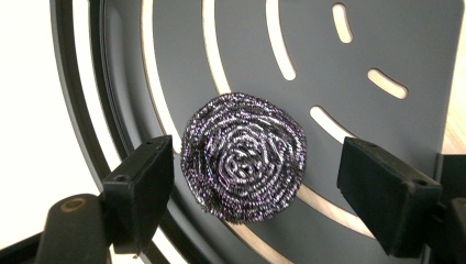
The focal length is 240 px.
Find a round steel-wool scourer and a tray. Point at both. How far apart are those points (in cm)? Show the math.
Round steel-wool scourer: pixel (245, 157), depth ≈ 10.6 cm
Tray: pixel (385, 33), depth ≈ 14.3 cm
Offset across the image ≈ 11.1 cm
Depth offset = 14.3 - 10.6 = 3.7 cm
Distance = √(offset across the image² + depth offset²) = √(11.1² + 3.7²) = 11.7 cm
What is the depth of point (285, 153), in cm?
10.6
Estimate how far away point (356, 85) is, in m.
0.142
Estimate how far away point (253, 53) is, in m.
0.148
